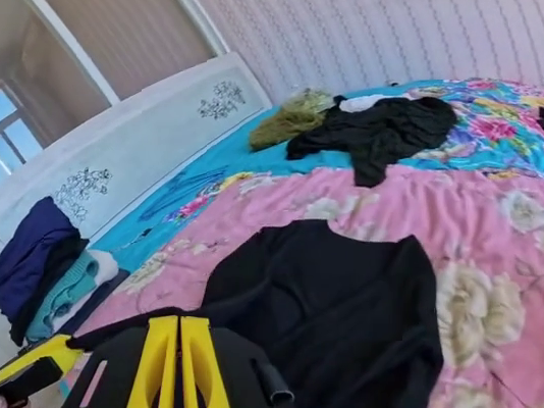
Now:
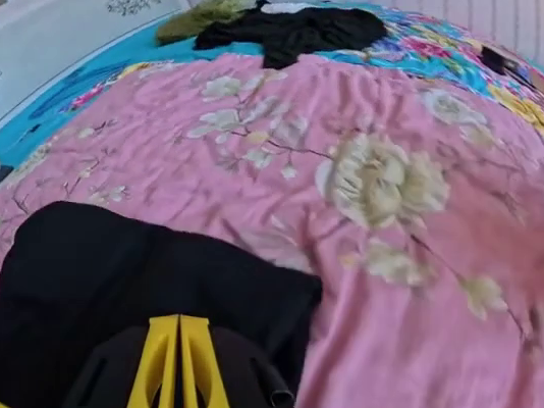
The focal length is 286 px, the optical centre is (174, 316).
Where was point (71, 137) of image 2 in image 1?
[186, 251]
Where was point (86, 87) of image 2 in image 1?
[189, 194]
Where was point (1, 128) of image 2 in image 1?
[114, 225]
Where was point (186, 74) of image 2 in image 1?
[286, 193]
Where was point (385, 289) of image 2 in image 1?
out of view
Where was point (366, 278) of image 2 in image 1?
out of view
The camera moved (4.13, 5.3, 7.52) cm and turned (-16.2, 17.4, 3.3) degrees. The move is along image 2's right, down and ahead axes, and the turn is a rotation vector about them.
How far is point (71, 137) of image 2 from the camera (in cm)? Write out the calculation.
Match in image 1: (186, 251)
Lens distortion: too large to triangulate
Depth ≈ 58.1 cm
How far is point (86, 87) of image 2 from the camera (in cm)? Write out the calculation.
Match in image 1: (189, 194)
Lens distortion: too large to triangulate
Depth ≈ 82.7 cm
